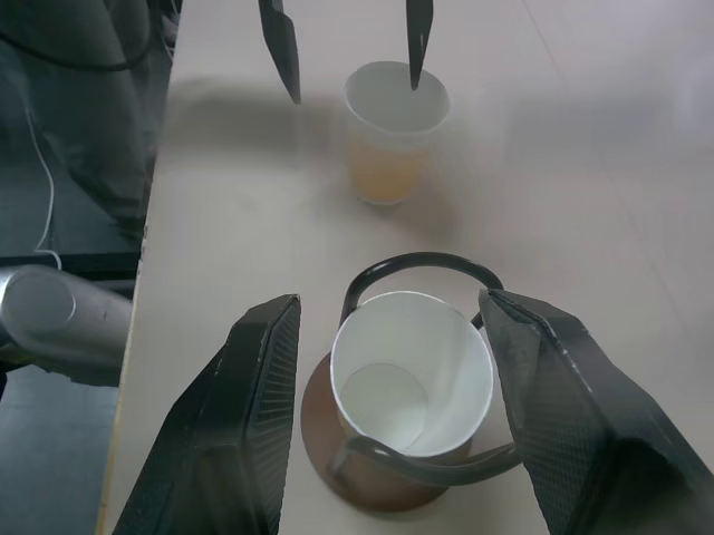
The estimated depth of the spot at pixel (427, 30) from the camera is 25.5 cm.
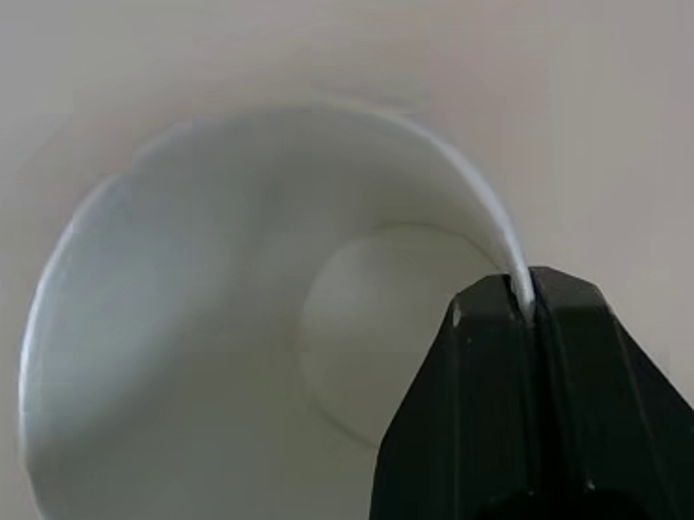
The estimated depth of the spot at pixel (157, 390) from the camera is 12.1 cm.
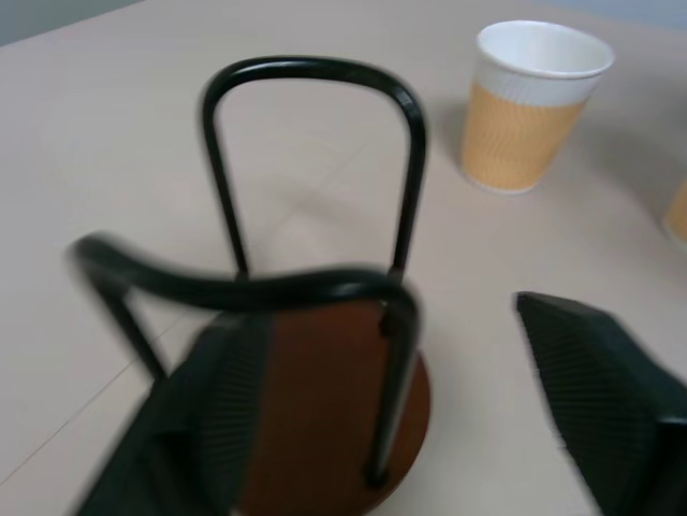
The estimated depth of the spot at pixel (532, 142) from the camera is 25.0 cm.
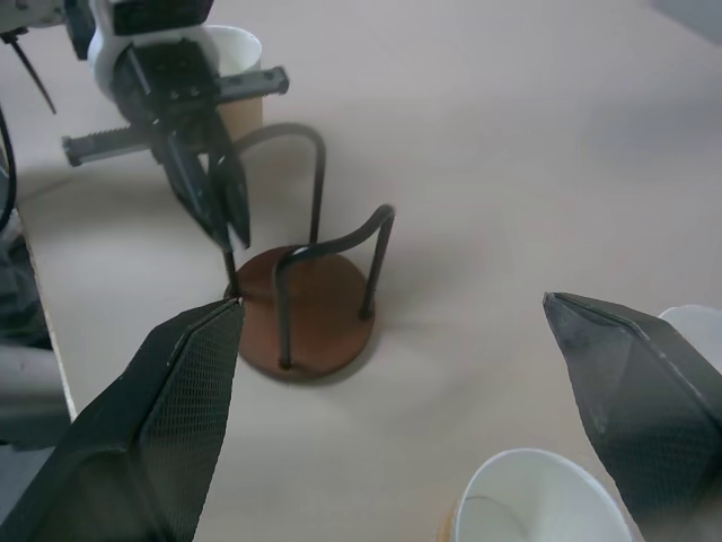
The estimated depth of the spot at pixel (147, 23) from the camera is 20.2 cm.
